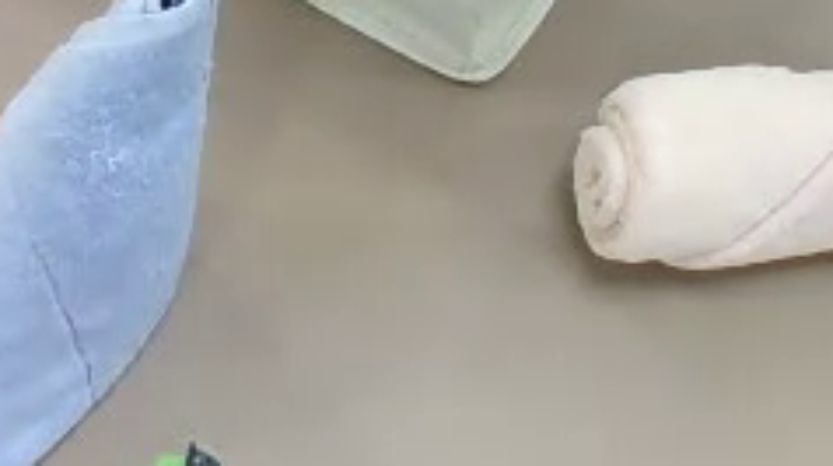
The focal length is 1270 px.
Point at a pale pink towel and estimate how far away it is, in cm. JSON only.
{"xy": [719, 166], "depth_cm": 54.1}
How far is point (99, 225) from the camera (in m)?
0.428
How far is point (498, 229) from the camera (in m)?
0.587
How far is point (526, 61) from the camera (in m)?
0.638
